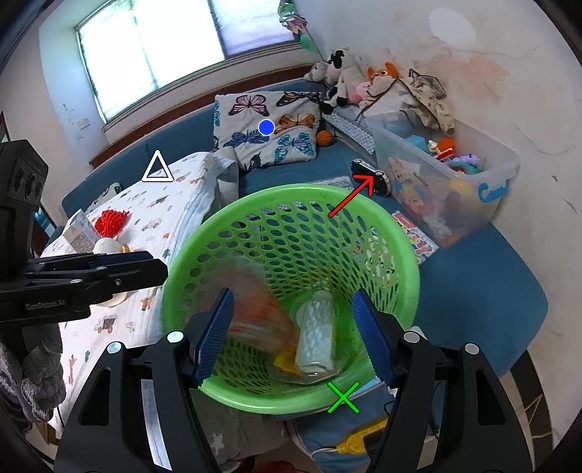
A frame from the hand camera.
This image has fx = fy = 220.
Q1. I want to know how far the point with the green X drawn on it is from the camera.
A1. 4.9 inches

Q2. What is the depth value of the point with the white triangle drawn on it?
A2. 46.3 inches

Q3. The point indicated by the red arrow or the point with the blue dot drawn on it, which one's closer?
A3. the point indicated by the red arrow

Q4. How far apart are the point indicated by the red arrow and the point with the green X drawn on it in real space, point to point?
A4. 27.4 inches

